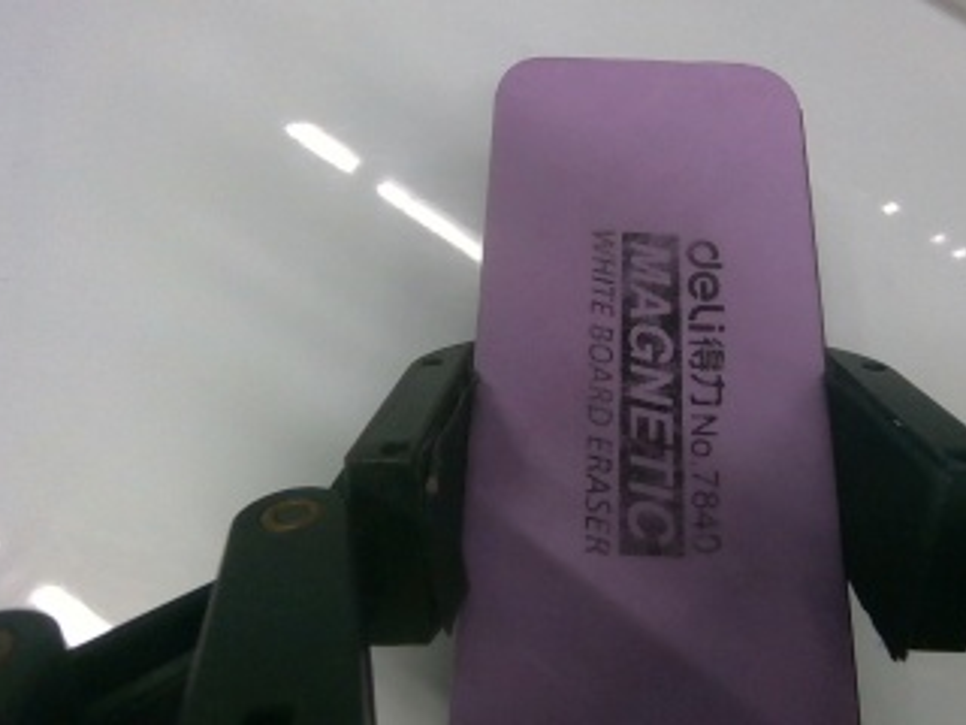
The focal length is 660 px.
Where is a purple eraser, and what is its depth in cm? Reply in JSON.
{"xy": [656, 611], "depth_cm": 7.4}
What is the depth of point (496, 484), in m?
0.078
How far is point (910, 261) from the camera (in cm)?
14.1
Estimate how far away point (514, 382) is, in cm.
8.1
